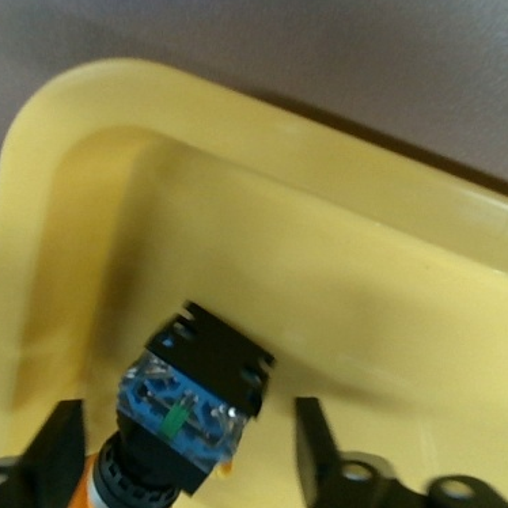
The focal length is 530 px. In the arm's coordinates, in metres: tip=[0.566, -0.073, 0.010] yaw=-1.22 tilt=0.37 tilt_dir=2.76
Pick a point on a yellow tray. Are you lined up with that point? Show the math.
Yellow tray: at (469, 332)
Going straight down, the gripper lands at: (188, 420)
Gap right in the image ≈ 0.080 m
Gap up in the image ≈ 0.032 m
Image right, in the arm's axes = (cos(yaw), sin(yaw)) = (cos(-1.22), sin(-1.22)) = (0.344, -0.939)
Image up, in the arm's axes = (-sin(yaw), cos(yaw)) = (0.939, 0.344)
Move = gap right × image right + gap up × image up = 0.080 × (0.344, -0.939) + 0.032 × (0.939, 0.344) = (0.058, -0.064) m
Target = tip + move = (0.566, -0.073) + (0.058, -0.064) = (0.624, -0.137) m
Distance to move = √(0.058² + (-0.064)²) = 0.086 m
Lined up (within 0.02 m)? 0.086 ≥ 0.02, so no
